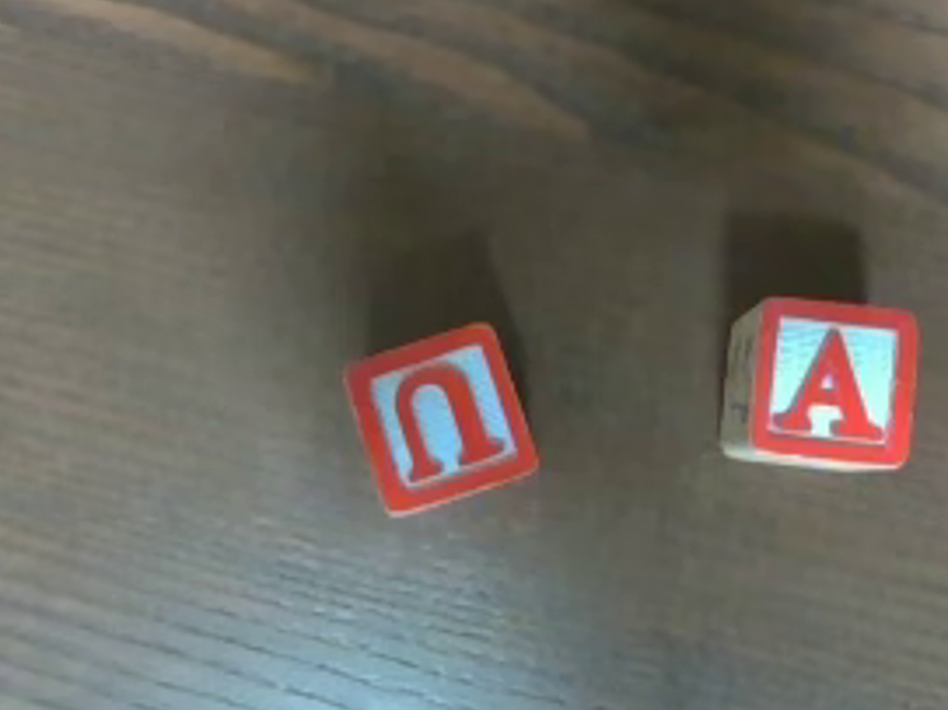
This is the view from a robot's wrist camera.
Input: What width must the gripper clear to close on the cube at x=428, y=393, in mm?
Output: About 30mm.
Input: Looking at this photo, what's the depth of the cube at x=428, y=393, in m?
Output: About 0.215m.
